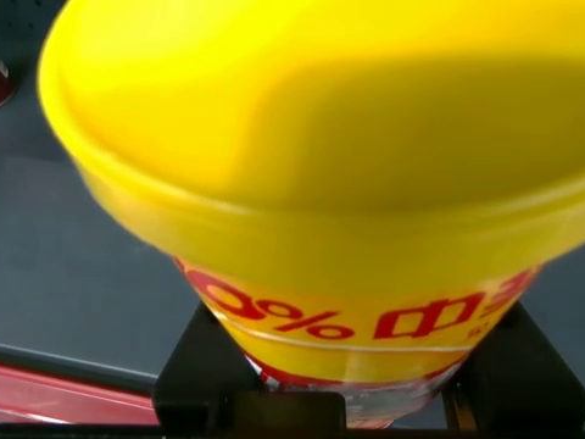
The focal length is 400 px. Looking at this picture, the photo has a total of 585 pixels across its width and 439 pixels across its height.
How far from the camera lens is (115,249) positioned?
25.1 cm

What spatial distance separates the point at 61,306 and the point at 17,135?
16.1cm

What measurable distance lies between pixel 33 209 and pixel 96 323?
0.103m

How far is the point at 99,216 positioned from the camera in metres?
0.267

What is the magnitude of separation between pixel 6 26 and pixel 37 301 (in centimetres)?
31.5

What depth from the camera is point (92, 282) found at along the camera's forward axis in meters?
0.238

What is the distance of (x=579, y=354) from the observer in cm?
19.9

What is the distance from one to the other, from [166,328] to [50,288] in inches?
2.97

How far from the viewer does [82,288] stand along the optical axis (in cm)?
23.6

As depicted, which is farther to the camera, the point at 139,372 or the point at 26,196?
the point at 26,196

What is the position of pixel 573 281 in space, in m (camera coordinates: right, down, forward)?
(0.164, 0.036, 0.223)

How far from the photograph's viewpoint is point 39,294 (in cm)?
23.5

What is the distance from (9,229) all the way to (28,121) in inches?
4.21

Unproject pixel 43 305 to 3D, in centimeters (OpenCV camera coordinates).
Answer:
(-13.9, 4.8, 23.1)

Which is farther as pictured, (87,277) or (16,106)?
(16,106)

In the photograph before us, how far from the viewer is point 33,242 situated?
25.7 centimetres

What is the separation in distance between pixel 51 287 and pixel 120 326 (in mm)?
51

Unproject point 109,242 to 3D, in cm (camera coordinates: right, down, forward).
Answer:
(-11.3, 1.4, 25.4)

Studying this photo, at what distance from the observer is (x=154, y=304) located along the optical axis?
22.8cm

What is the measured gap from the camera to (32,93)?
345 millimetres
